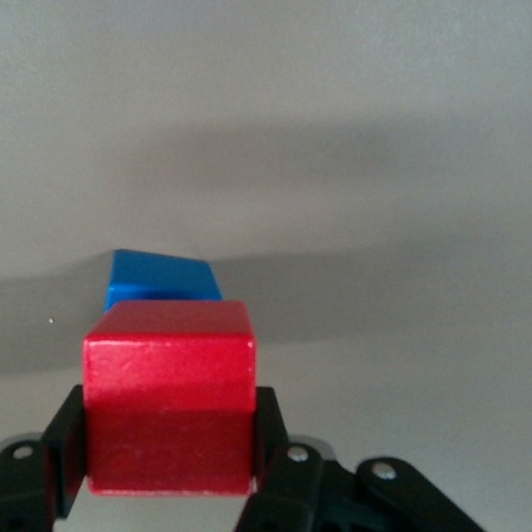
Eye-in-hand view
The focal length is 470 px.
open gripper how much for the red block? 5.1 centimetres.
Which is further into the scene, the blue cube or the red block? The blue cube.
